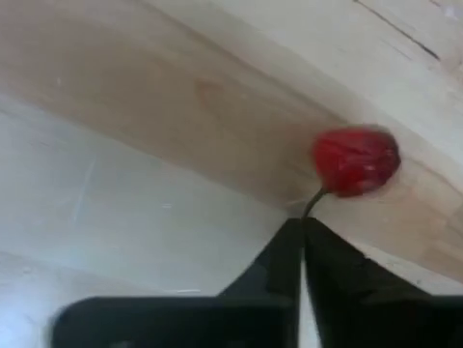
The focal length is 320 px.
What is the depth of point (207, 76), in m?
0.09
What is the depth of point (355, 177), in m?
0.10
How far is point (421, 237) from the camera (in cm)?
12.6
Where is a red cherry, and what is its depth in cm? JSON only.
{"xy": [356, 160], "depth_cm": 9.5}
